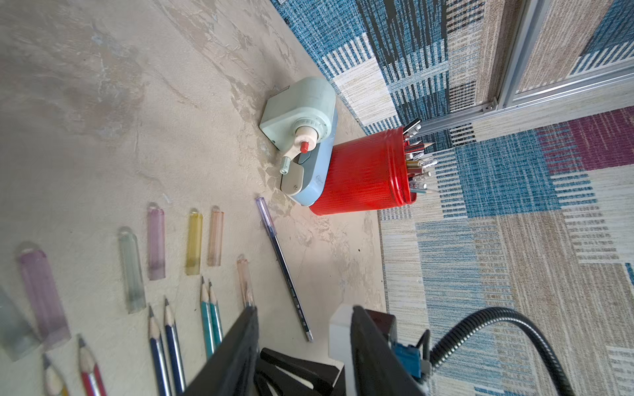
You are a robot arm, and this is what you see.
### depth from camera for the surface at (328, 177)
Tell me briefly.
0.321 metres.

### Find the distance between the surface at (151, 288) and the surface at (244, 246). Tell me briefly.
Roughly 0.089 metres.

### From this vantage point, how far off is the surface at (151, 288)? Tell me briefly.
Roughly 0.157 metres from the viewpoint.

